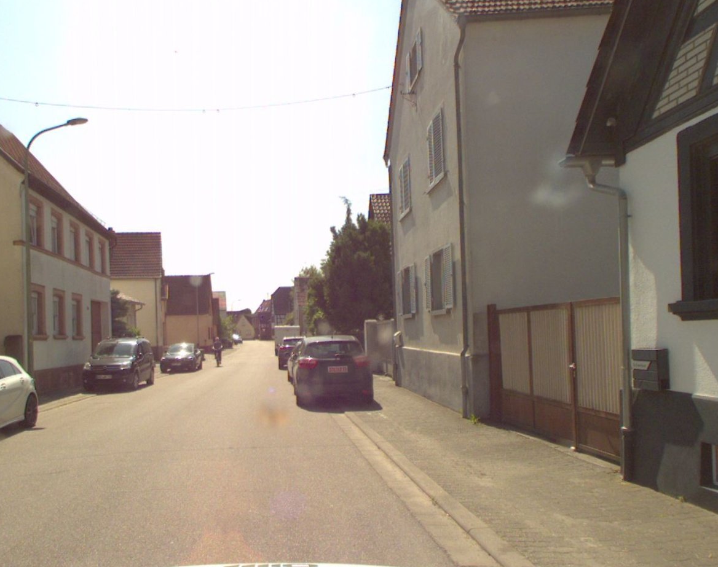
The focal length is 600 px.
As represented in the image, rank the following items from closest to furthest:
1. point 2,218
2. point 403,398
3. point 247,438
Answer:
point 247,438, point 403,398, point 2,218

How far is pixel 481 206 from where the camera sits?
1081 cm

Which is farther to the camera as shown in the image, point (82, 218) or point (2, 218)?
point (82, 218)

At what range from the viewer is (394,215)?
1775 cm

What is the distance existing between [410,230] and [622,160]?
916 cm

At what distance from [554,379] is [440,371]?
4.25 meters

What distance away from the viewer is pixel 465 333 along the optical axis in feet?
35.5

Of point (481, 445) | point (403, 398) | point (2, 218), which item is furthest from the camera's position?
point (2, 218)

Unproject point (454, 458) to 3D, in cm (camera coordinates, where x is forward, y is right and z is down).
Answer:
(758, 114, 217)

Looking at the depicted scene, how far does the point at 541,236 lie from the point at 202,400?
28.4 ft

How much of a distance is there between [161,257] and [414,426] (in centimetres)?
4126

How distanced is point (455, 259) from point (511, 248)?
127 cm

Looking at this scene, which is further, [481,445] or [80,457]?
[481,445]

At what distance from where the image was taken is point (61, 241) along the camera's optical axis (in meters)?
20.2

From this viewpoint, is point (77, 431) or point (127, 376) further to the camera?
point (127, 376)

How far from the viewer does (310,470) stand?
6.72 metres

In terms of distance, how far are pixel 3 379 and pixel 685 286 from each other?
9854 mm

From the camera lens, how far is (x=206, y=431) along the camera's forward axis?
9454 mm

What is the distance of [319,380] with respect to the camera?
13.3 metres

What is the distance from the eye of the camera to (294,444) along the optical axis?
8.47 metres

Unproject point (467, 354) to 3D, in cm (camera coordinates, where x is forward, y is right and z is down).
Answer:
(1080, 180, 125)

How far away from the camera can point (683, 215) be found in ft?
18.6

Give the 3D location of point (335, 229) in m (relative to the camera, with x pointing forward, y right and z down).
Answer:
(29.03, -1.34, -2.50)
